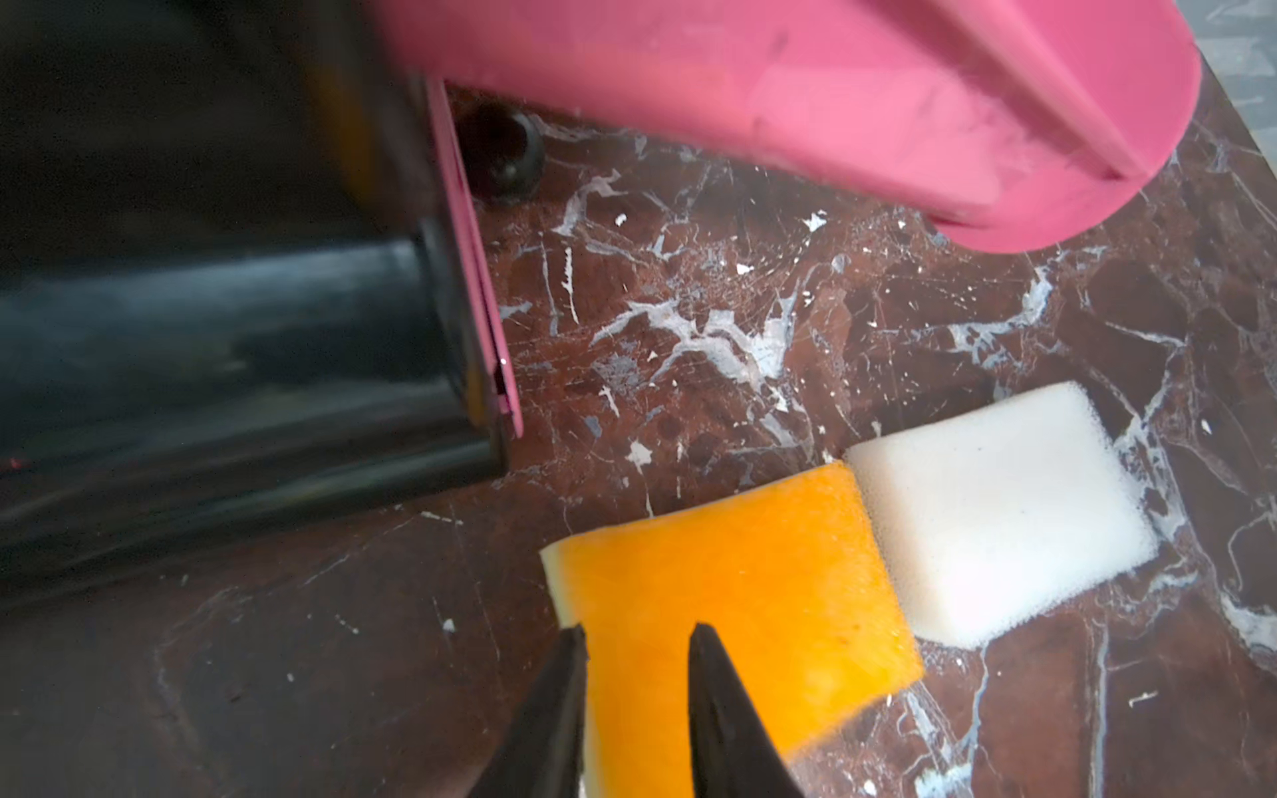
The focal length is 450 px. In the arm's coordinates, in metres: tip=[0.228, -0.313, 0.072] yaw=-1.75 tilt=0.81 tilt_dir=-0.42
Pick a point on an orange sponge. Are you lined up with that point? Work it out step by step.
Orange sponge: pixel (725, 586)
Where the gripper would land, going straight down: (606, 625)
Error right in the picture ≈ 0.038 m
Error up in the picture ≈ 0.009 m
Picture right, in the arm's axes = (cos(yaw), sin(yaw)) = (cos(-1.75), sin(-1.75)) = (-0.178, -0.984)
Picture up, in the arm's axes = (-sin(yaw), cos(yaw)) = (0.984, -0.178)
Move = error right · picture right + error up · picture up = 0.038 · (-0.178, -0.984) + 0.009 · (0.984, -0.178) = (0.002, -0.039) m
New position = tip + move = (0.228, -0.313) + (0.002, -0.039) = (0.230, -0.352) m
Distance to move = √(0.002² + (-0.039)²) = 0.039 m
Lined up (within 0.02 m)? 0.039 ≥ 0.02, so no
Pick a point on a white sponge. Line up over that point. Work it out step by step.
White sponge: pixel (994, 512)
Where the gripper would land, going straight down: (606, 625)
Error right in the picture ≈ 0.147 m
Error up in the picture ≈ 0.031 m
Picture right, in the arm's axes = (cos(yaw), sin(yaw)) = (cos(-1.75), sin(-1.75)) = (-0.178, -0.984)
Picture up, in the arm's axes = (-sin(yaw), cos(yaw)) = (0.984, -0.178)
Move = error right · picture right + error up · picture up = 0.147 · (-0.178, -0.984) + 0.031 · (0.984, -0.178) = (0.004, -0.150) m
New position = tip + move = (0.228, -0.313) + (0.004, -0.150) = (0.232, -0.463) m
Distance to move = √(0.004² + (-0.150)²) = 0.150 m
Lined up before the move (within 0.02 m)? 0.150 ≥ 0.02, so no
